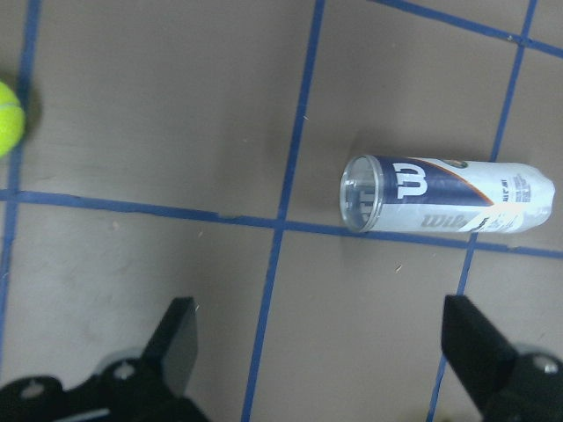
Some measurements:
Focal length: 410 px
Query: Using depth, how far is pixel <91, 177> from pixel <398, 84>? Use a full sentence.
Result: A string stretched from pixel <91, 177> to pixel <398, 84> would measure 316 mm.
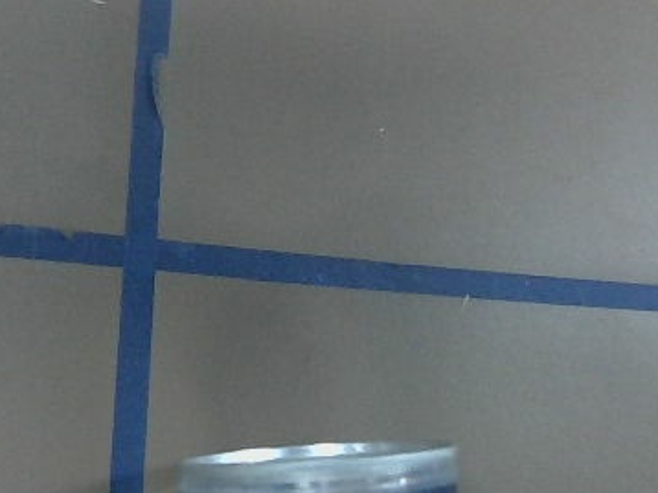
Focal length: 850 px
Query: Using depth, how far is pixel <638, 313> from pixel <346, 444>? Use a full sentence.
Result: A string stretched from pixel <638, 313> to pixel <346, 444> would measure 122 mm.
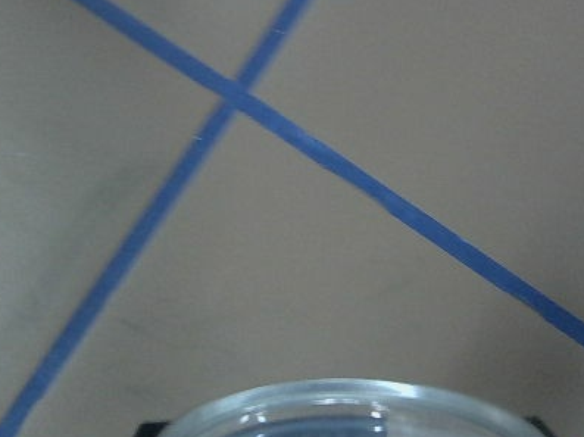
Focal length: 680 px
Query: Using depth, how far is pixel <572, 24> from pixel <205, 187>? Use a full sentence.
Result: A string stretched from pixel <572, 24> to pixel <205, 187> would measure 200 mm.
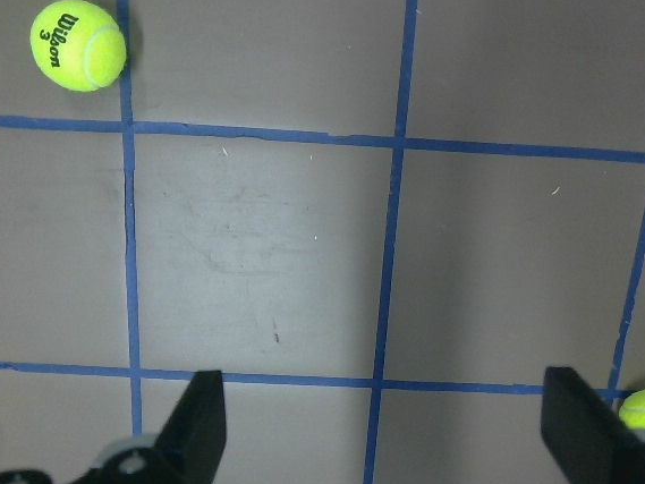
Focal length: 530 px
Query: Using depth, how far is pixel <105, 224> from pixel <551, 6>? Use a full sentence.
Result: A string stretched from pixel <105, 224> to pixel <551, 6> would measure 433 mm.
